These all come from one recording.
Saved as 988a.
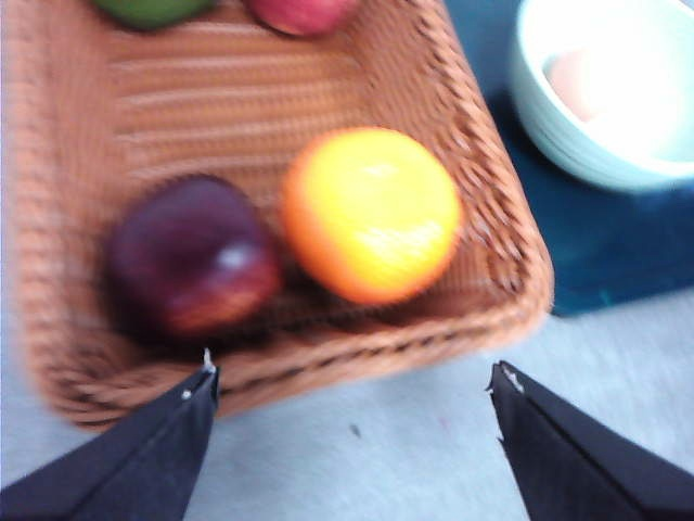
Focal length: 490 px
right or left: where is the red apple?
left
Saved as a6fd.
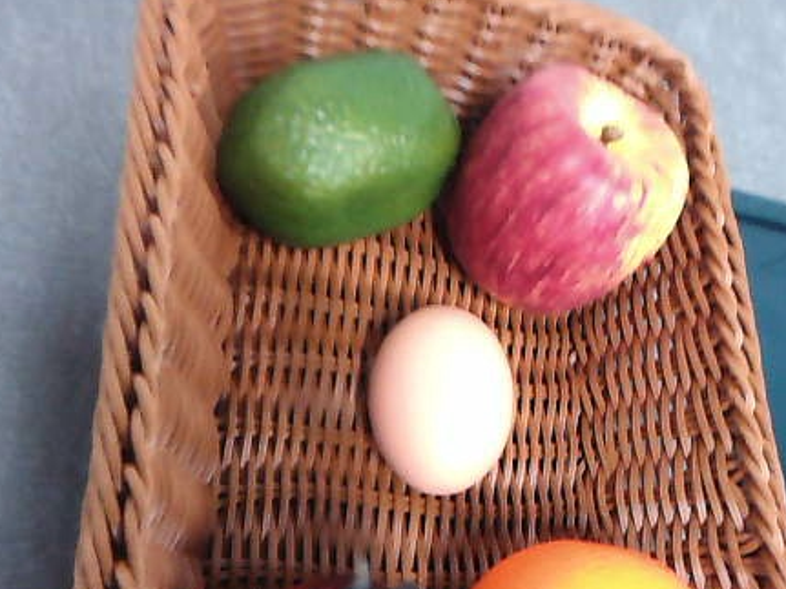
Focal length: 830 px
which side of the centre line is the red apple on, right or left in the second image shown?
right
